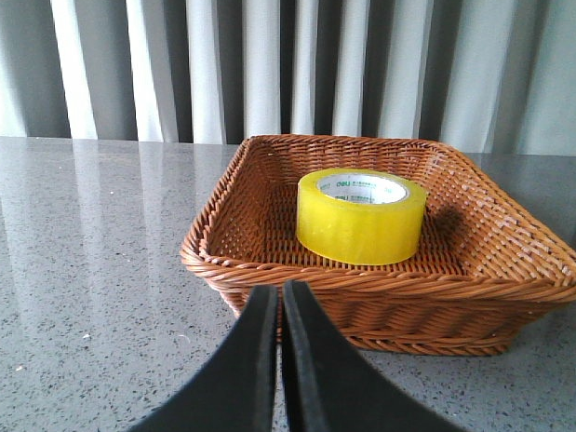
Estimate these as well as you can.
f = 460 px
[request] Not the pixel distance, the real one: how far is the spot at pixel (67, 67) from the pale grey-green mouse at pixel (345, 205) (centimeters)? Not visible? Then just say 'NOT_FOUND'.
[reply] NOT_FOUND
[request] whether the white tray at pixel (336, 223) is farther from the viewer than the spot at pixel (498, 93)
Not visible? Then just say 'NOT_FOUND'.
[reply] NOT_FOUND
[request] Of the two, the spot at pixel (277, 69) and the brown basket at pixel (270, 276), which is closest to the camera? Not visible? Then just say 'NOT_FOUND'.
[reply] the brown basket at pixel (270, 276)
